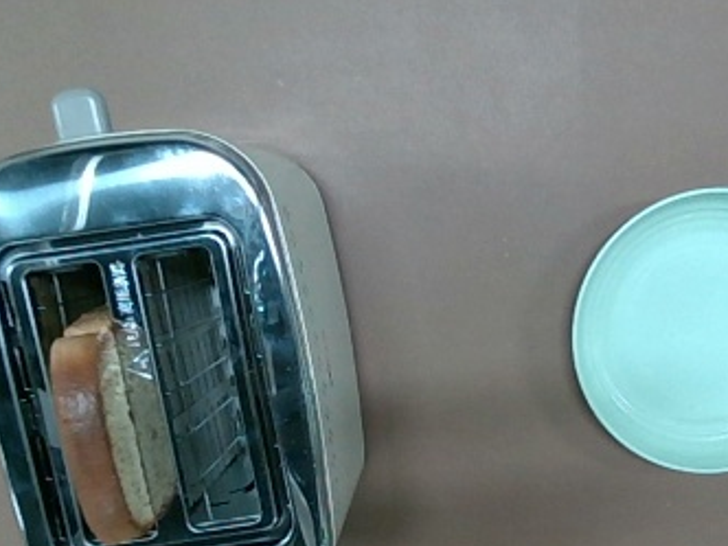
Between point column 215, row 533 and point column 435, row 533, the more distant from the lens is point column 435, row 533.
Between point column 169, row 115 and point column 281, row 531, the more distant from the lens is point column 169, row 115.
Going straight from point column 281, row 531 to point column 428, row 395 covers 7.7 inches.
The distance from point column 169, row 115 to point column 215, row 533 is 11.6 inches.
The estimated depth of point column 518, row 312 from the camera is 23.1 inches.
